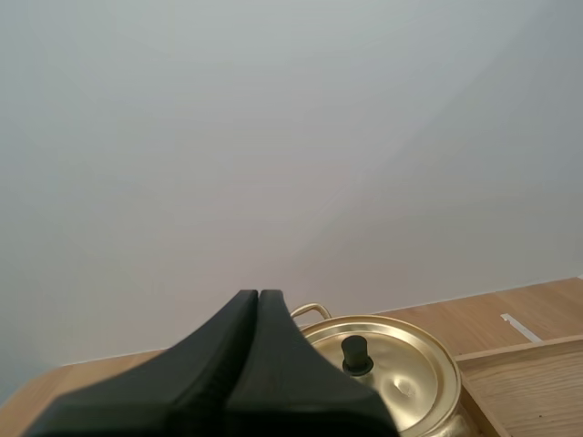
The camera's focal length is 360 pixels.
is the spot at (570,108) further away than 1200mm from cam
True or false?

false

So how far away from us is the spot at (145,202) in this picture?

The spot at (145,202) is at a depth of 462mm.

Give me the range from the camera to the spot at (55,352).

The range from the camera to the spot at (55,352) is 504mm.

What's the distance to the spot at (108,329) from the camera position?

Along the camera's viewing axis, the spot at (108,329) is 503mm out.

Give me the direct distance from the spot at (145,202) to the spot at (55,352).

The Euclidean distance from the spot at (145,202) to the spot at (55,352) measures 264mm.

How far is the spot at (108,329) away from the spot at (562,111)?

Measured in 3D, the distance from the spot at (108,329) to the spot at (562,111) is 701mm.

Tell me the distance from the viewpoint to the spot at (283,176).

The z-distance from the camera to the spot at (283,176) is 469mm.

